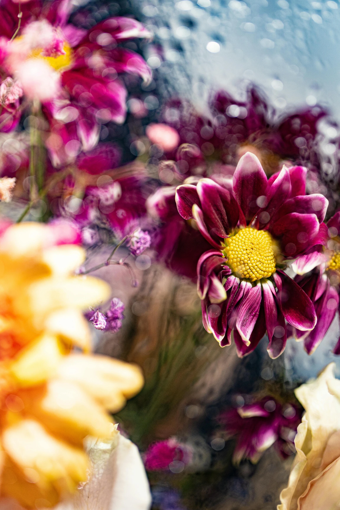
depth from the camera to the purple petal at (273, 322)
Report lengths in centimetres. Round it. 16
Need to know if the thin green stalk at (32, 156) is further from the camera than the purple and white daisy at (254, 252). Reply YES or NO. YES.
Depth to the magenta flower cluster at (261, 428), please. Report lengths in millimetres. 199
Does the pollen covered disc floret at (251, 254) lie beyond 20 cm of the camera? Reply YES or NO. NO.
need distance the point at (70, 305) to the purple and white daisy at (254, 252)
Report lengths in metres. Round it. 0.06
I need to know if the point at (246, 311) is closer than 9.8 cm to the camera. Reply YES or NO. NO.
